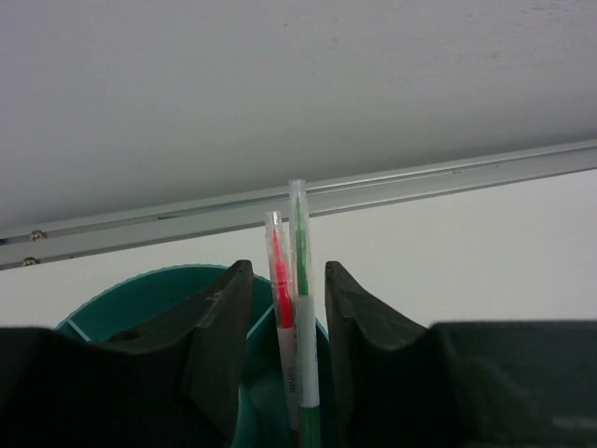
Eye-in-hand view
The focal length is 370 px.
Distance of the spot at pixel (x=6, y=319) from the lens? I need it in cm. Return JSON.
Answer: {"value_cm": 26.1}
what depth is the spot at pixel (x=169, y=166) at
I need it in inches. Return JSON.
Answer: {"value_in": 13.2}
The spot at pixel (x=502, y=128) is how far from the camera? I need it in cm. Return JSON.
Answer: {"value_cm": 38.8}
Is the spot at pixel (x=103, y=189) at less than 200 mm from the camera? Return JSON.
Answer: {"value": false}
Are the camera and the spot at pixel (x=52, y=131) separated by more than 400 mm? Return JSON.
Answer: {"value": false}
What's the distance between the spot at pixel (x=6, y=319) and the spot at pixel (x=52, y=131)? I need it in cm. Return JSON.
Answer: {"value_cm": 14.6}
